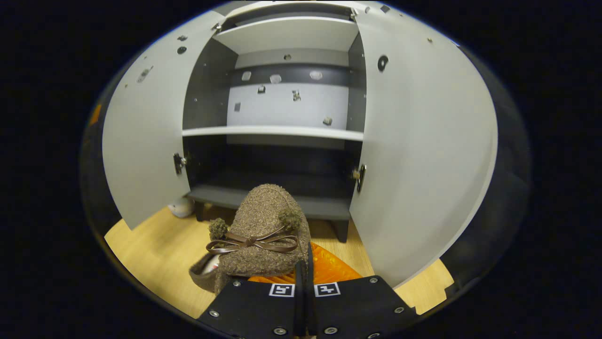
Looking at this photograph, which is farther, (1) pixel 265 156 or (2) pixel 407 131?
(1) pixel 265 156

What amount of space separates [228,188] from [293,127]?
0.278m

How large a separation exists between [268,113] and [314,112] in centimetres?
19.6

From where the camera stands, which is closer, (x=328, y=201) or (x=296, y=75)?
(x=328, y=201)

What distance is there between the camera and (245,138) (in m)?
0.567

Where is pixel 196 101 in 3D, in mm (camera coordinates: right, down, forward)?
(-344, -264, 345)

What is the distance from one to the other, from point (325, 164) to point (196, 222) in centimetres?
52.6

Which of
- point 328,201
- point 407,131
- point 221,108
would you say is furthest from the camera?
point 221,108

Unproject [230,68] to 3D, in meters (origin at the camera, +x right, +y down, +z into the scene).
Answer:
(-0.317, -0.524, 0.455)

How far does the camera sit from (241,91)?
1.784 ft

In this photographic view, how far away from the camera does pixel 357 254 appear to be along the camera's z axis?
1.025 ft

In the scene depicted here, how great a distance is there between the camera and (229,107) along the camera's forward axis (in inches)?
22.20

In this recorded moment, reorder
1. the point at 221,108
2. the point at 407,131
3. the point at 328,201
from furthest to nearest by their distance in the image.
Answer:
1. the point at 221,108
2. the point at 328,201
3. the point at 407,131

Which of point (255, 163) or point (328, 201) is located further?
point (255, 163)

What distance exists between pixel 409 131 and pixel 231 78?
71.8cm

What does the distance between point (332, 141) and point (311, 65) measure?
15.76 inches

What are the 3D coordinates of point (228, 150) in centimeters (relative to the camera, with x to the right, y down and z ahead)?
(-31.6, -10.9, 59.0)

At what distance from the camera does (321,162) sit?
0.587 meters

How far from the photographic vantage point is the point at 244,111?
58.5cm

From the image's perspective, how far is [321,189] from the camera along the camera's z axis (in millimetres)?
461

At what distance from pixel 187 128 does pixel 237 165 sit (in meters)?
0.299

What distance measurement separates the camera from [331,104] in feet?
1.827

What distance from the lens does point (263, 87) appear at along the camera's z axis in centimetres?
54.2
